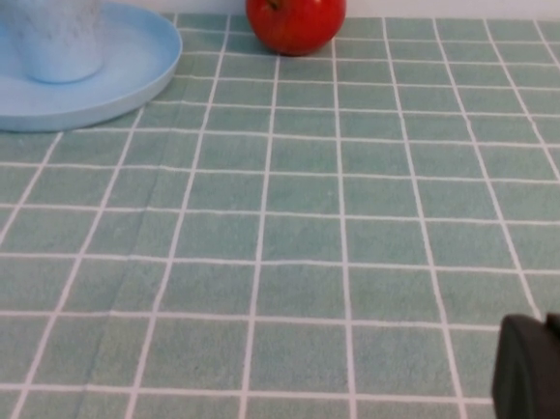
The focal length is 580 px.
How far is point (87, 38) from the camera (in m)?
0.420
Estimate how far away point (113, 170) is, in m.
0.357
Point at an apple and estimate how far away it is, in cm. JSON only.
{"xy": [295, 2], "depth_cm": 42.7}
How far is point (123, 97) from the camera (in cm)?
38.6
